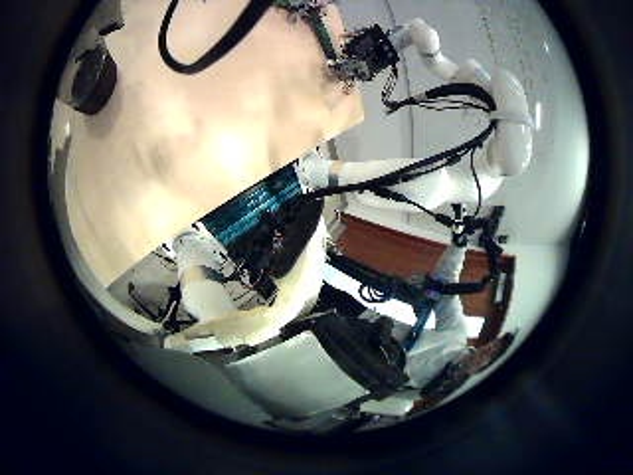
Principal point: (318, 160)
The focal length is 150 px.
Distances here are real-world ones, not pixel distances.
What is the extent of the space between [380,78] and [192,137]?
1149 mm

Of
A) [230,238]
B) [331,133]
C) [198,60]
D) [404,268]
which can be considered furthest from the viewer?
[404,268]

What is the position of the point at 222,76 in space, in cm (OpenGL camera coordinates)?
(-22.1, 19.5, -27.7)

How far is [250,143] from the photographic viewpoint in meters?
0.351

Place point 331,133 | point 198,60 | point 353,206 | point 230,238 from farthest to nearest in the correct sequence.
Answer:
point 353,206 → point 331,133 → point 230,238 → point 198,60

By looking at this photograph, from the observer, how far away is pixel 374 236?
1454 mm

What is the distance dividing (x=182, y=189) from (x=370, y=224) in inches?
66.66

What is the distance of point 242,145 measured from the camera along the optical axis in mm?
337

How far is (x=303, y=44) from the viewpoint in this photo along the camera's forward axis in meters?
0.419

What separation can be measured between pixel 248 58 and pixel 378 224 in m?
1.727

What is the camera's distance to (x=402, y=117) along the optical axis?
989mm

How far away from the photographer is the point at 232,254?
1.252ft

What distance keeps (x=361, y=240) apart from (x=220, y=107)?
1.689 m

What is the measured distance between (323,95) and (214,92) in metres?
0.354

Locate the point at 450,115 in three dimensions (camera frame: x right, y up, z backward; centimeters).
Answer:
(85.4, 29.4, -74.7)

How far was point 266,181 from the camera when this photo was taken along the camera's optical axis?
0.443 meters

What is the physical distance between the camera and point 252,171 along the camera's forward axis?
0.361m

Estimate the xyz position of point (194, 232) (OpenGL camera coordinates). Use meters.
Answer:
(-0.313, -0.181, -0.283)

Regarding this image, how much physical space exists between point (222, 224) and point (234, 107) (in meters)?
0.315

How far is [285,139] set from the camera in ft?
1.390

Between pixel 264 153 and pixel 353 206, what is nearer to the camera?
pixel 264 153

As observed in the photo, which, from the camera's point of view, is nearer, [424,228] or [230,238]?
[230,238]

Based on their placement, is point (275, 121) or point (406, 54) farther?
point (406, 54)
